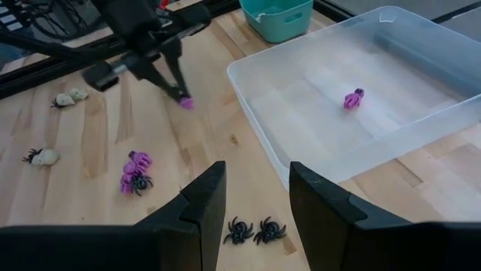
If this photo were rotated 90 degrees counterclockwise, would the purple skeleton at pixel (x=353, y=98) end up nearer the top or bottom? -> Top
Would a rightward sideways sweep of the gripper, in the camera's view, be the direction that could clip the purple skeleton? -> Yes
